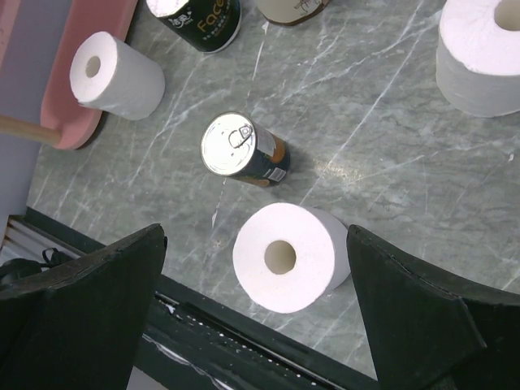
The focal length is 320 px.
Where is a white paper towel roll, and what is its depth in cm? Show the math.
Position in the image: (289, 251)
Endpoints: (262, 209), (319, 296)
Size in the image = √((319 - 262)² + (296 - 209)²) = 104 px
Actual size ≈ 10.3 cm
Distance = focal length · actual size / size in the image = 320 · 10.3 / 104 = 31.7 cm
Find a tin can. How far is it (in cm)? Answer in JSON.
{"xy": [239, 150], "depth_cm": 35.2}
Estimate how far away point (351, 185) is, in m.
0.400
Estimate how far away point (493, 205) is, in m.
0.333
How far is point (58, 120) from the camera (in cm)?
64.0
